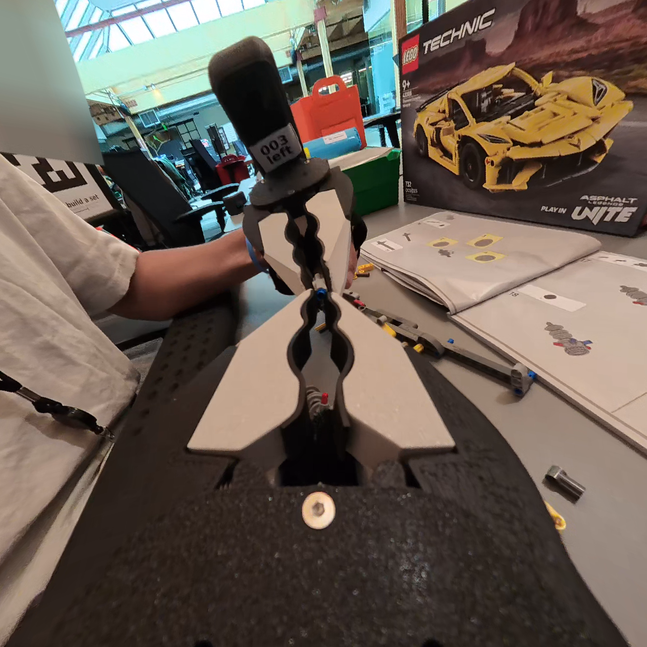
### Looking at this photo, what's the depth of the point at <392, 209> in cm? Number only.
58.9

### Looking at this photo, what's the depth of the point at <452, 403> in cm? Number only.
7.5

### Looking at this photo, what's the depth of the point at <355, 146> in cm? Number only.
119.7

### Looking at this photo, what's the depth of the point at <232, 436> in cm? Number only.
6.7

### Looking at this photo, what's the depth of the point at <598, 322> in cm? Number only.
22.5

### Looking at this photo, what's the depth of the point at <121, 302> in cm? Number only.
39.7

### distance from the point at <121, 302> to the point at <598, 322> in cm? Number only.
55.1

